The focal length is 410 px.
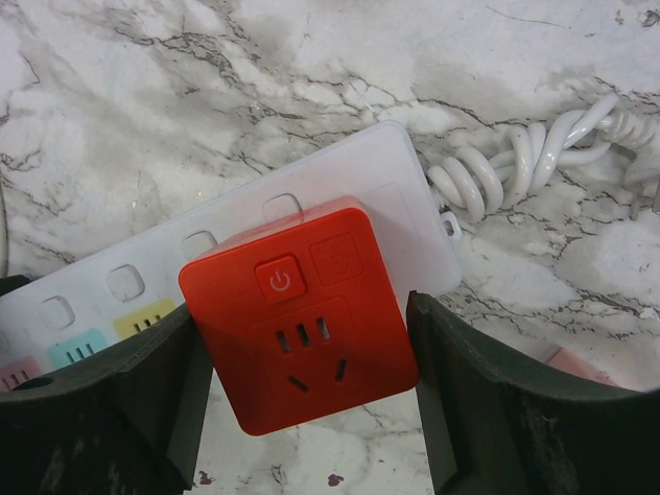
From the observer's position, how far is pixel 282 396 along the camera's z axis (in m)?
0.125

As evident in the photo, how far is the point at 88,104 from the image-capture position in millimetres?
212

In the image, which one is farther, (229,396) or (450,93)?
(450,93)

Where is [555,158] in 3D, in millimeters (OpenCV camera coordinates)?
(100, -40, 180)

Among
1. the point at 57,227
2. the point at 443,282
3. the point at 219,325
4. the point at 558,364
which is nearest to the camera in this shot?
the point at 219,325

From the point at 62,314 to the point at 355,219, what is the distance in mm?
165

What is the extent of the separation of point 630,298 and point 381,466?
157mm

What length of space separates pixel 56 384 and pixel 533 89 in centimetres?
20.5

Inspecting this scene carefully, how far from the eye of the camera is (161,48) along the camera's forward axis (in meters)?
0.202

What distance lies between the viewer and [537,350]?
8.12 inches

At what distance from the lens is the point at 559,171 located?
190 millimetres

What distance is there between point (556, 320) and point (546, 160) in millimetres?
80

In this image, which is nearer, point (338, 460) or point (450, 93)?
point (450, 93)

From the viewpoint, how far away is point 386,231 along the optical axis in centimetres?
17.7

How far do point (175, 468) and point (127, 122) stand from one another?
6.96 inches

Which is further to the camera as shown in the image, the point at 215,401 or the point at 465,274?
the point at 215,401

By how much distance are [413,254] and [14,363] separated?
208 mm

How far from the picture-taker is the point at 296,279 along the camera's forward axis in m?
0.119

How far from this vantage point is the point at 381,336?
12.3 cm

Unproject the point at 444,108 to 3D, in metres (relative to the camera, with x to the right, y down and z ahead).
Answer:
(0.054, -0.065, 0.191)

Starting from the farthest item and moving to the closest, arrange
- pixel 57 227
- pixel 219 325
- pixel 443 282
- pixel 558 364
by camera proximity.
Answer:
pixel 57 227 → pixel 558 364 → pixel 443 282 → pixel 219 325

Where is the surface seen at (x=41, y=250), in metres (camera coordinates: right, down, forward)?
(-0.164, 0.001, 0.231)

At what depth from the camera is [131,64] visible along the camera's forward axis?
206 mm
